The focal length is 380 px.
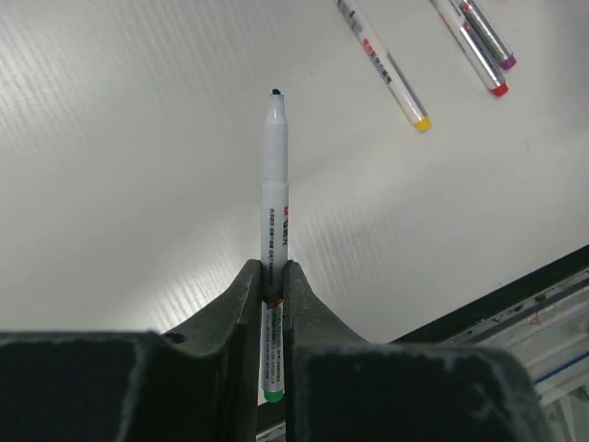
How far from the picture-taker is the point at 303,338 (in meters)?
0.07

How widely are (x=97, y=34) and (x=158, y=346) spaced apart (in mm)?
215

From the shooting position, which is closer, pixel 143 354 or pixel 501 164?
pixel 143 354

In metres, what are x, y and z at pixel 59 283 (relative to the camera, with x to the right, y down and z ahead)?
(-0.135, 0.036, 0.214)

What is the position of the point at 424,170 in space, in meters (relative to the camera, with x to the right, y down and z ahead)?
(0.088, -0.034, 0.256)

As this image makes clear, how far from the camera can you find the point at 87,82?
0.20 metres

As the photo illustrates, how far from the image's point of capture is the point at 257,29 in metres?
0.21

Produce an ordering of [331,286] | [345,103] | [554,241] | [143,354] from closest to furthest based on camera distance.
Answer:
[143,354] < [345,103] < [331,286] < [554,241]

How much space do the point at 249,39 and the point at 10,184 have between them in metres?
0.15

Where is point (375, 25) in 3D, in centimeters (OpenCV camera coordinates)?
(4.9, -11.9, 22.9)

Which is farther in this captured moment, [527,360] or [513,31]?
[527,360]

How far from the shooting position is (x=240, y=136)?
0.22 metres

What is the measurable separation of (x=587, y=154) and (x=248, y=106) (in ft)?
0.85

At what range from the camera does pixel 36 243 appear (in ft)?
0.68

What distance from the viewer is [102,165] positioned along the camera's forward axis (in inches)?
8.17

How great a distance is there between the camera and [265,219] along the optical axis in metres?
0.13

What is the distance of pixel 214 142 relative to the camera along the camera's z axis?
0.22 metres

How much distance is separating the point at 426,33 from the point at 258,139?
12.6cm

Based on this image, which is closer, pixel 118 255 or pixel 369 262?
pixel 118 255

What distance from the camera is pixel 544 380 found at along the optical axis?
0.32 m

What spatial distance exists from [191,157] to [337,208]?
96 mm

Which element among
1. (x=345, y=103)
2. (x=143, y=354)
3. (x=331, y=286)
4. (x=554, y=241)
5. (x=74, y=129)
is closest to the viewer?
(x=143, y=354)

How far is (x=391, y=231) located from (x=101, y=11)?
0.698 ft
